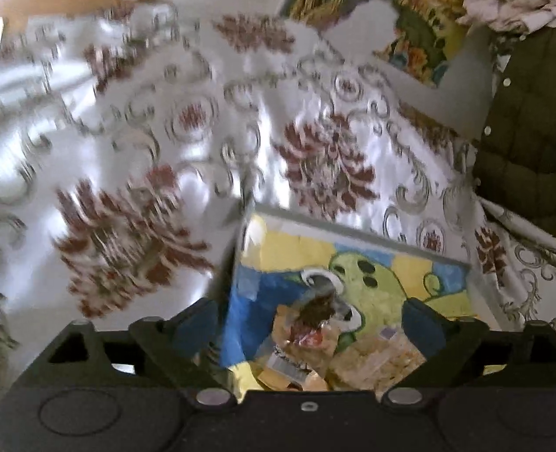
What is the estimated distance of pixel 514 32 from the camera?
0.567m

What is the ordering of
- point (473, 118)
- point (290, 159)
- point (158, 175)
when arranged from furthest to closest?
point (473, 118) > point (290, 159) > point (158, 175)

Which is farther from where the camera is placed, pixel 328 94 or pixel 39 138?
pixel 328 94

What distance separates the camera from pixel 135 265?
255mm

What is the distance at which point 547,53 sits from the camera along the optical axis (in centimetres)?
48.9

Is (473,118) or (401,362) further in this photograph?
(473,118)

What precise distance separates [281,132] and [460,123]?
2.616 ft

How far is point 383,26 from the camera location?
787 millimetres

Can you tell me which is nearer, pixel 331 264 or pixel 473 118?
pixel 331 264

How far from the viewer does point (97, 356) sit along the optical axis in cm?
7.5

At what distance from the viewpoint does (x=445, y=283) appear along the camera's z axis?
0.422 m

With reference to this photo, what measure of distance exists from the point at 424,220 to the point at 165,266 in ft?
1.287

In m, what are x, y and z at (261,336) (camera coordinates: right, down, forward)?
(-0.015, 0.090, 0.259)

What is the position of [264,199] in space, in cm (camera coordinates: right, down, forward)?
(-1.6, -3.2, 38.8)

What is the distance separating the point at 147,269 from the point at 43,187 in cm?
12.0

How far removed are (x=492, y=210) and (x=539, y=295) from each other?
245mm

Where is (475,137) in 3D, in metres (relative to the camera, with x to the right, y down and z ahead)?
(0.665, -0.305, 0.939)

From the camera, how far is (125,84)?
1.262 ft

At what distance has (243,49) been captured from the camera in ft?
1.616

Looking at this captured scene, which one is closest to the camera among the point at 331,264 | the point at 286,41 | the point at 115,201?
the point at 115,201

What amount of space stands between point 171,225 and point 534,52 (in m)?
0.855

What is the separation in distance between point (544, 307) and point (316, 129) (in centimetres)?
48.0

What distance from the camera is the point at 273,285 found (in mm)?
324
